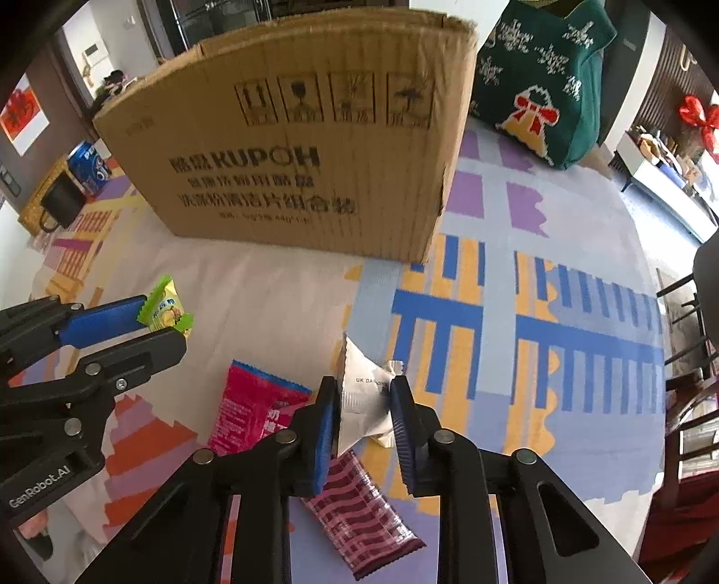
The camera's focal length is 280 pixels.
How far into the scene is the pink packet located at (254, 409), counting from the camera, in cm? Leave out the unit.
14.2
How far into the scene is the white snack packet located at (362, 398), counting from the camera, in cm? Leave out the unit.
11.3
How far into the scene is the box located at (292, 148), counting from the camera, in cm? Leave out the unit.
11.0
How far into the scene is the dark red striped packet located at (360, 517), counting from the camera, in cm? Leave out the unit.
11.9
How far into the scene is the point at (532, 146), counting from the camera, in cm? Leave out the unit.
21.9
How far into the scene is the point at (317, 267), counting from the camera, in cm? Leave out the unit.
19.3
